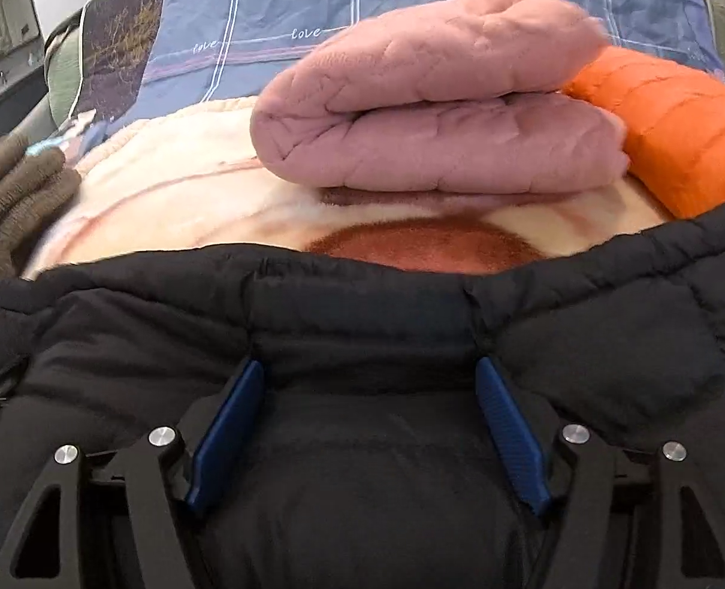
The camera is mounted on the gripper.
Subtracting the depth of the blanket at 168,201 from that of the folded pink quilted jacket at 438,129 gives -65 millimetres.
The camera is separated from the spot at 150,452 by 67 millimetres.
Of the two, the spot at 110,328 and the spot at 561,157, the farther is the spot at 561,157.
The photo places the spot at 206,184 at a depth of 258 millimetres.
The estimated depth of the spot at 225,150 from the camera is 448 millimetres.
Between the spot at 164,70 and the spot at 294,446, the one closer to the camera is the spot at 294,446.
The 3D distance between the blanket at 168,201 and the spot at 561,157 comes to 271 millimetres.
